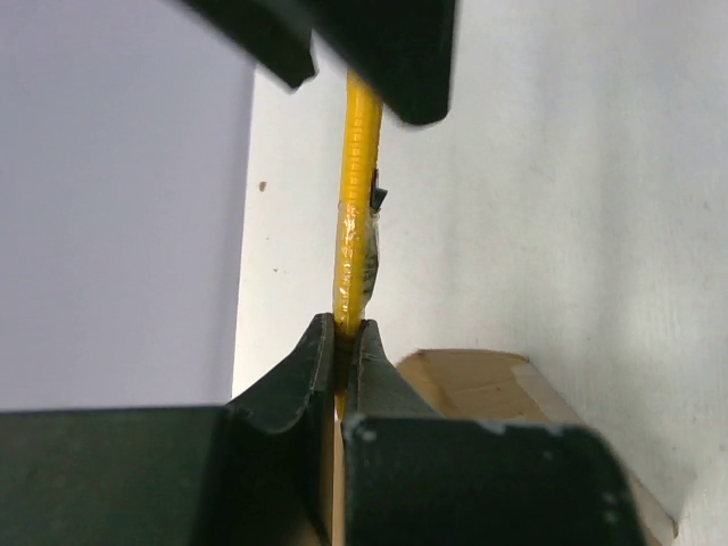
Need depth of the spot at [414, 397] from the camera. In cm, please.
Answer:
It's roughly 8.3 cm from the lens.
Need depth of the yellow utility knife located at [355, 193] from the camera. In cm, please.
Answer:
It's roughly 12.6 cm from the lens.
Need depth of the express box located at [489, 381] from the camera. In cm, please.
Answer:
It's roughly 25.1 cm from the lens.
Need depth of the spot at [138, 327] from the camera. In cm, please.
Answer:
It's roughly 52.7 cm from the lens.
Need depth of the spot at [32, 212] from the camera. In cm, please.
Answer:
It's roughly 44.5 cm from the lens.
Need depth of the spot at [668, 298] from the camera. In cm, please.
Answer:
It's roughly 29.6 cm from the lens.
